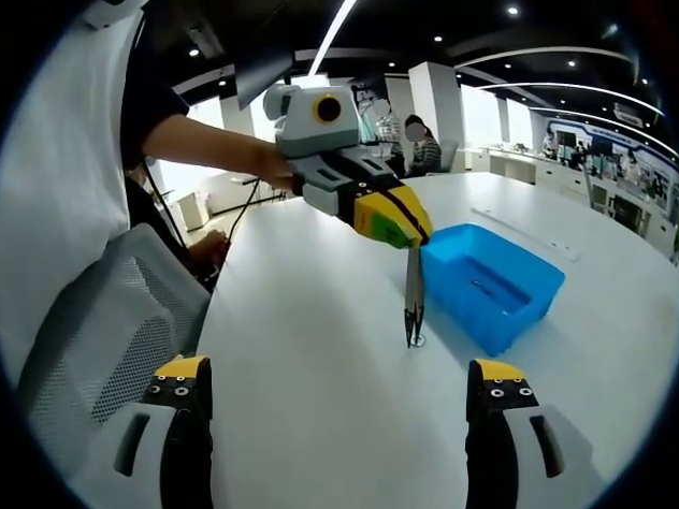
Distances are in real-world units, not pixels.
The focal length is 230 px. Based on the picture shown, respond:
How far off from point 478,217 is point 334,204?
418mm

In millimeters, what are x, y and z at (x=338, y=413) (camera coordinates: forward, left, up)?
(139, 1, -118)

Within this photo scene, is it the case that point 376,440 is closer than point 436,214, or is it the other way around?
point 376,440

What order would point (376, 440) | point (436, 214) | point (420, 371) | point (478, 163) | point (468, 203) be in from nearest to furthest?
point (376, 440)
point (420, 371)
point (436, 214)
point (468, 203)
point (478, 163)

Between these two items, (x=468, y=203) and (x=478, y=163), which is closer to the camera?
(x=468, y=203)

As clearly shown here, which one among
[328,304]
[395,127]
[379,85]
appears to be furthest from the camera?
[395,127]

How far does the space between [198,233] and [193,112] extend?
252.9 cm

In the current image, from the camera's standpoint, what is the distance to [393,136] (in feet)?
7.317

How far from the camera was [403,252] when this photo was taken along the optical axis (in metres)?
0.342

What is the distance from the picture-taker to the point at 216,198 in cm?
403.0

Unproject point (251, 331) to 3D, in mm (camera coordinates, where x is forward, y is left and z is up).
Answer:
(230, 98, -85)

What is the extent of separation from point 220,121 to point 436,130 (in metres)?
4.068

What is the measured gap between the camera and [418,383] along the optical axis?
5.94 inches

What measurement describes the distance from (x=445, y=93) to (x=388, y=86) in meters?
1.158

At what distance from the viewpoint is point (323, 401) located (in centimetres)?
15.0

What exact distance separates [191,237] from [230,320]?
3.853 metres

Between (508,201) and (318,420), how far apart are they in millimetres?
697

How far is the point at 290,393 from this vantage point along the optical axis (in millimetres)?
158

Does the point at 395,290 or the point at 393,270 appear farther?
the point at 393,270

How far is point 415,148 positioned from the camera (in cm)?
203.7

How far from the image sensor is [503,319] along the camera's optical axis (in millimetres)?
136

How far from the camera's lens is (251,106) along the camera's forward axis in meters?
3.403

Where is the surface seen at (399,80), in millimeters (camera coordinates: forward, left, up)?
(3534, -1209, 3608)
